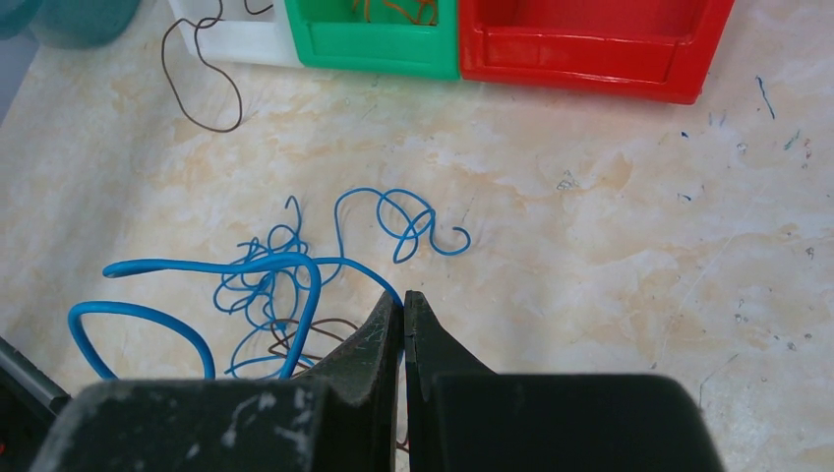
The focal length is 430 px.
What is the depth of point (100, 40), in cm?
44.7
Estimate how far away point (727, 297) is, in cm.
19.4
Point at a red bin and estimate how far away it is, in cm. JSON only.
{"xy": [609, 46], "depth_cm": 20.0}
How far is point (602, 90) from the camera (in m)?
0.21
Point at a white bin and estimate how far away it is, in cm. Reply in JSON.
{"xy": [247, 38], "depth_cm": 30.9}
